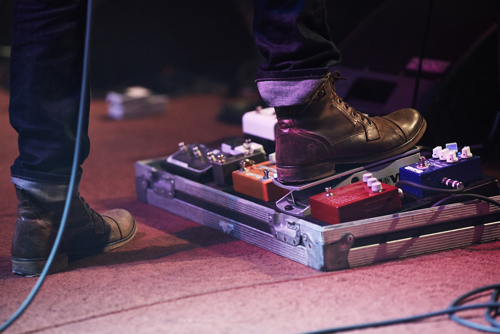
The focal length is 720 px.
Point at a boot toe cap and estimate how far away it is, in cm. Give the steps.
Position in the image: (408, 122)
Edge pixels: (391, 113), (423, 130)
Span in the image = √((423 - 391)² + (130 - 113)²) = 36 px
Physical span ≈ 7.6 cm
Depth = focal length × physical span / span in the image = 720 × 7.6 / 36 = 152.0 cm
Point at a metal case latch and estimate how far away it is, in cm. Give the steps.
Position in the image: (285, 228)
Edge pixels: (269, 215), (300, 241)
Span in the image = √((300 - 269)² + (241 - 215)²) = 40 px
Physical span ≈ 7.8 cm
Depth = focal length × physical span / span in the image = 720 × 7.8 / 40 = 140.4 cm
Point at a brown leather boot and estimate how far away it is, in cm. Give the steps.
Position in the image: (337, 135)
Edge pixels: (276, 141), (424, 125)
Span in the image = √((424 - 276)² + (141 - 125)²) = 149 px
Physical span ≈ 29.1 cm
Depth = focal length × physical span / span in the image = 720 × 29.1 / 149 = 140.6 cm
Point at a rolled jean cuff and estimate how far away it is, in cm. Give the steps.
Position in the image: (289, 85)
Edge pixels: (258, 91), (324, 78)
Span in the image = √((324 - 258)² + (91 - 78)²) = 67 px
Physical span ≈ 12.4 cm
Depth = focal length × physical span / span in the image = 720 × 12.4 / 67 = 133.3 cm
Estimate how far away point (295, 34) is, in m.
1.30
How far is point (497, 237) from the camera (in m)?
1.41
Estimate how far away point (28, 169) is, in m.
1.35
